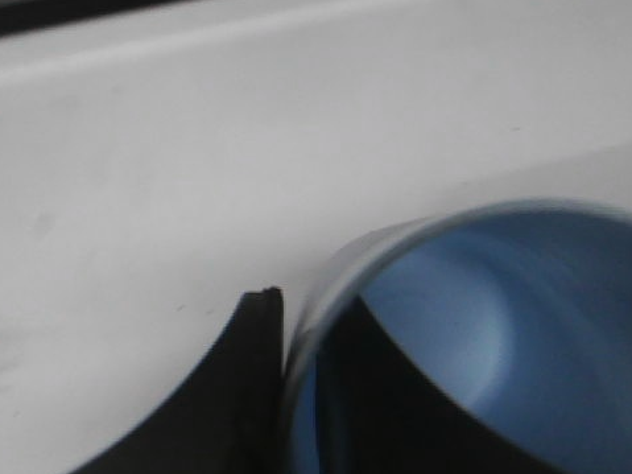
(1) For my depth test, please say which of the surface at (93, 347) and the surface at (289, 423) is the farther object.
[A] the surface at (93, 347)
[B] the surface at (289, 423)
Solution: [A]
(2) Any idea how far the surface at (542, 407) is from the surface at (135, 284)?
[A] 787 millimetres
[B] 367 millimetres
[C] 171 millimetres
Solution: [C]
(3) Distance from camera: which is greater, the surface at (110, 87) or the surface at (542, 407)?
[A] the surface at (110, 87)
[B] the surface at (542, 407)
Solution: [A]
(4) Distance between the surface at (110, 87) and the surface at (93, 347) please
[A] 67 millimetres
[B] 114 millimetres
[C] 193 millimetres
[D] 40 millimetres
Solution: [B]
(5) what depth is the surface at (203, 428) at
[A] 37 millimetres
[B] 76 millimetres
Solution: [B]
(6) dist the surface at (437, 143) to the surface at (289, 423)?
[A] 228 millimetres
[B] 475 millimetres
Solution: [A]
